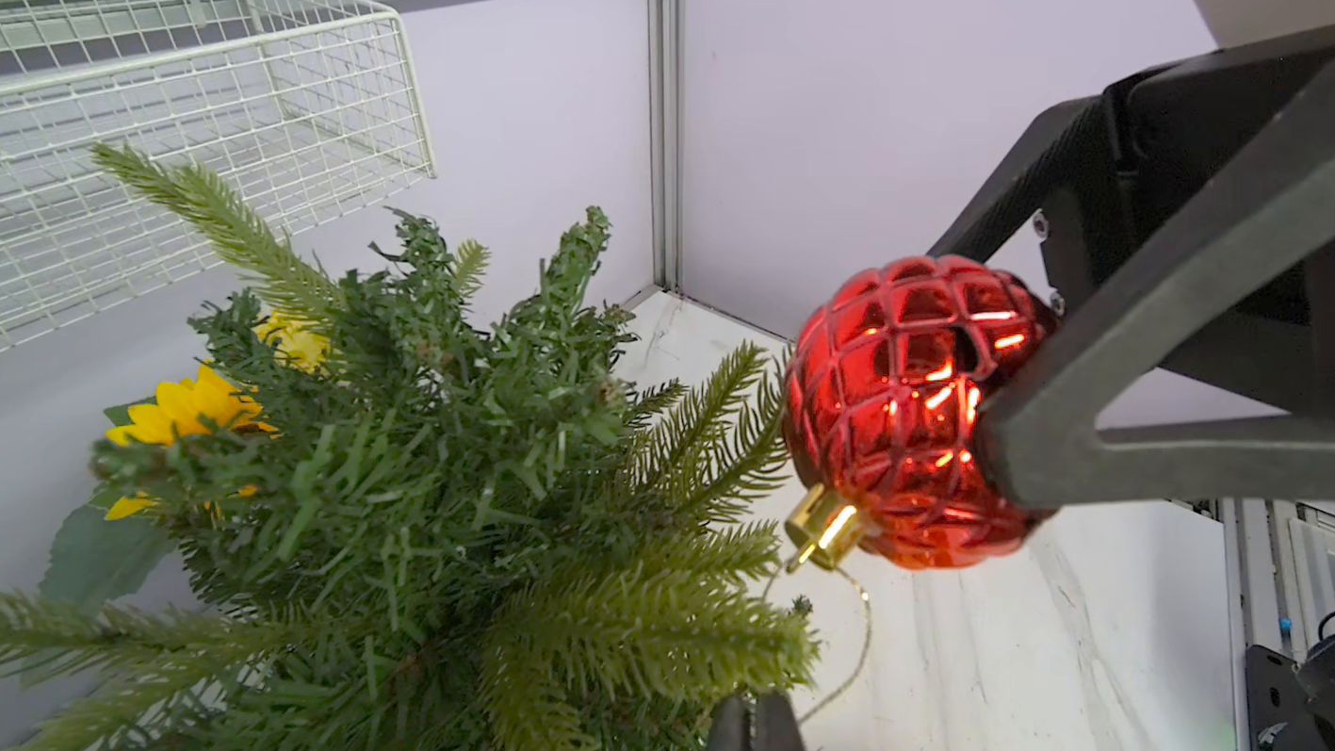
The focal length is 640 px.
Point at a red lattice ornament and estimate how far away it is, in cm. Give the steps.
Pixel: (923, 330)
Endpoints: (914, 568), (924, 258)
Size in pixels = sqrt((924 - 914)^2 + (568 - 258)^2) = 310 px
True size ≈ 5.6 cm
Distance from the camera = focal length * true size / size in pixels = 640 * 5.6 / 310 = 11.6 cm
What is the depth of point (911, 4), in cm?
62.5
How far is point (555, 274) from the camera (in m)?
0.170
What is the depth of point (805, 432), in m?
0.125
